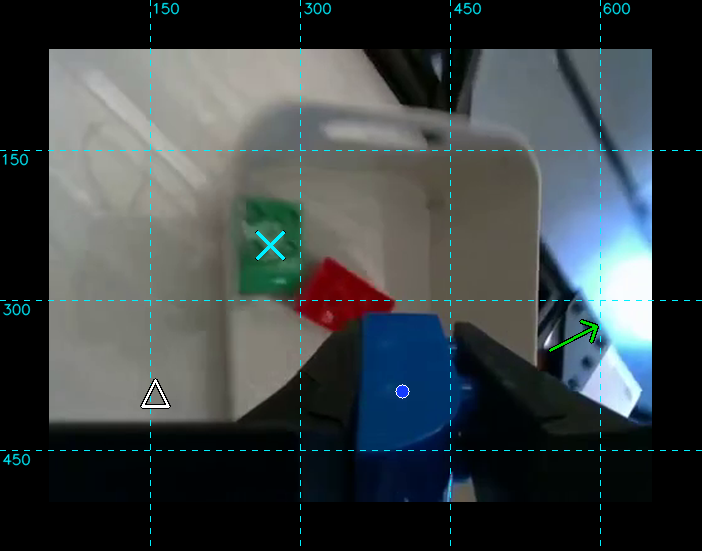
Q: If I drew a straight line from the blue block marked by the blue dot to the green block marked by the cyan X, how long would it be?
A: 153 mm.
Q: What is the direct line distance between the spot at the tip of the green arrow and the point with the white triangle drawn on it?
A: 312 mm.
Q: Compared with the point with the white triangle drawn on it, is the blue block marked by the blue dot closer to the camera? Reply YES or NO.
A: YES.
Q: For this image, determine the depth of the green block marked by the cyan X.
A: 213 mm.
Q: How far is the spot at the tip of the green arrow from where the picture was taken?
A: 315 mm.
